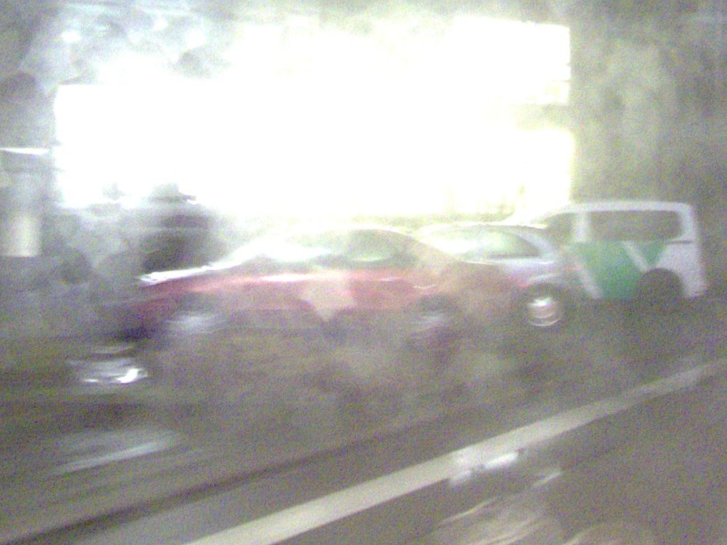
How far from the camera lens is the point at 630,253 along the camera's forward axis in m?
12.8

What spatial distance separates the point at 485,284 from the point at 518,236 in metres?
2.48

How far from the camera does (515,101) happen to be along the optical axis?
2638 cm

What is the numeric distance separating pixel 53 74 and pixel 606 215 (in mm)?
11423

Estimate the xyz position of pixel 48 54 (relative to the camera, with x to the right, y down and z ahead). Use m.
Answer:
(-6.89, -4.58, 15.17)

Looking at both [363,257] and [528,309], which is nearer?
[363,257]

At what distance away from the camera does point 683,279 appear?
12.8 metres

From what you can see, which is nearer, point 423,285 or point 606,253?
point 423,285

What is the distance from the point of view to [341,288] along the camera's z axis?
817 cm

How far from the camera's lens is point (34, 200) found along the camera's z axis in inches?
636

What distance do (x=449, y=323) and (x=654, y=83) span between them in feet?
90.0

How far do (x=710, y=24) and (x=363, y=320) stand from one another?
33.4 metres

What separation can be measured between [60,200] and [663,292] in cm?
1189

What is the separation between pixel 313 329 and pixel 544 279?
3.80 metres

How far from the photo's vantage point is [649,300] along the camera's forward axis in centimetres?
1283

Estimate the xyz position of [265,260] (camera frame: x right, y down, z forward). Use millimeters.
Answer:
(-1061, -119, 7987)

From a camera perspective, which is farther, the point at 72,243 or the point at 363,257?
the point at 72,243

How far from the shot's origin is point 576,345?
9080 mm

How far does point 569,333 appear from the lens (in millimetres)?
10218

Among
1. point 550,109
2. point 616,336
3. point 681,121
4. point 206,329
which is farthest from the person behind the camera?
point 681,121

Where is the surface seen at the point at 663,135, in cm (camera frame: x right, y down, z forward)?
(1195, -543, 3244)

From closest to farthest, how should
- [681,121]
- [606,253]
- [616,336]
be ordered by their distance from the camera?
[616,336] → [606,253] → [681,121]

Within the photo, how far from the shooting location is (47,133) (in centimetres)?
1533
